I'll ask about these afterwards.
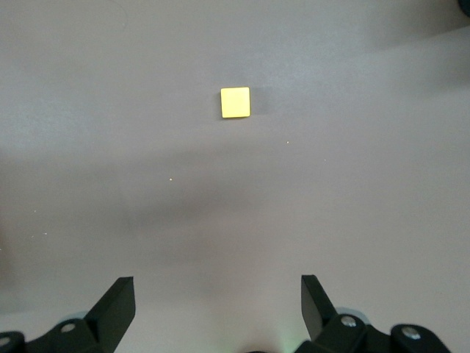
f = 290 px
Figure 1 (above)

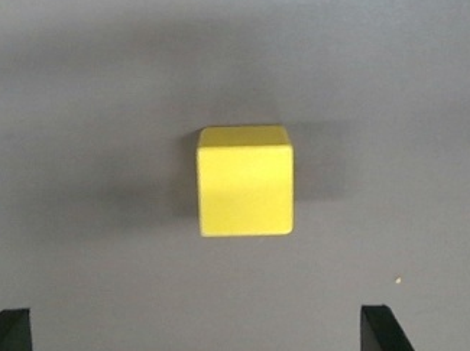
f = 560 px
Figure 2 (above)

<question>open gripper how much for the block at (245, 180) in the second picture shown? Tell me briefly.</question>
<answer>My estimate is 2.0 inches.</answer>
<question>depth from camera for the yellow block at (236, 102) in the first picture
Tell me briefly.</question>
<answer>Around 19.4 inches.</answer>
